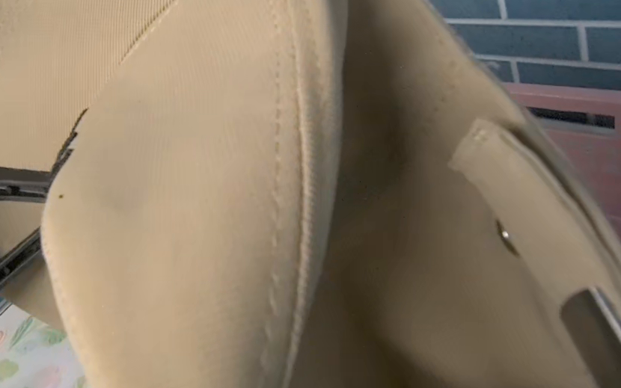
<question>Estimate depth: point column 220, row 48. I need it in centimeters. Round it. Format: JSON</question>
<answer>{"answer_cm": 9}</answer>
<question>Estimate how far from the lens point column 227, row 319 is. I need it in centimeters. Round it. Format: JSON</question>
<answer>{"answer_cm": 7}</answer>
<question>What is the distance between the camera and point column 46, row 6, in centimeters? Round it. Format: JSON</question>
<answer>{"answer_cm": 17}</answer>
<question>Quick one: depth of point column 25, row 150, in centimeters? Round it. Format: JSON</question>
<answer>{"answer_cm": 18}</answer>
